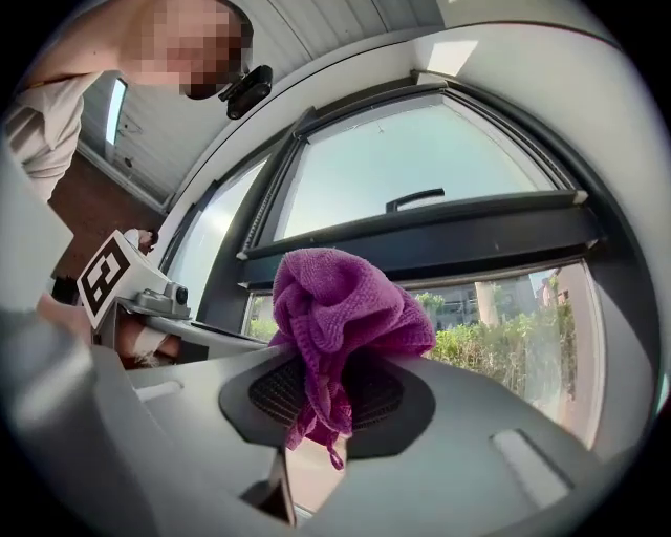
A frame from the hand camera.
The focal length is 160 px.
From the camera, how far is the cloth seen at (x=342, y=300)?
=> 2.9in
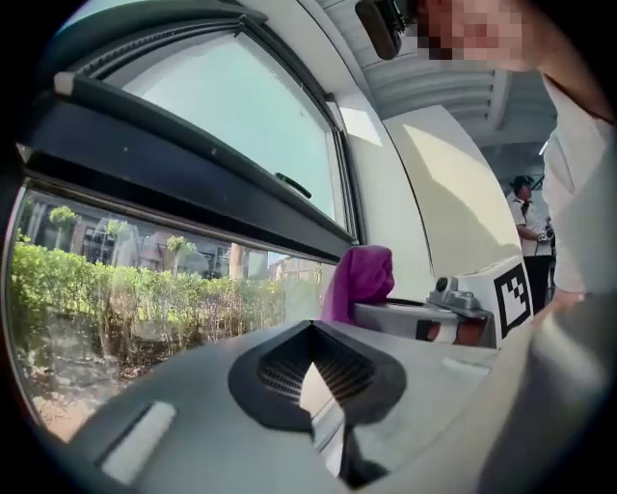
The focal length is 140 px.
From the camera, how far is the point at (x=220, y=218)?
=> 7.9in
